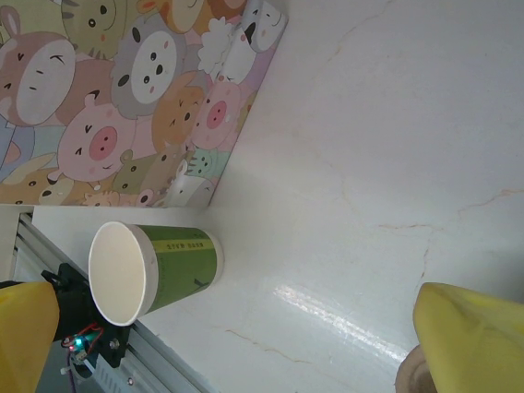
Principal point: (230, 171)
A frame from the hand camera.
Operator: Suppose the camera sits at the origin with axes x right, y down, z forward. Where, in cm, is the lidless green cup?
Robot: -6.8, 7.7, 28.8
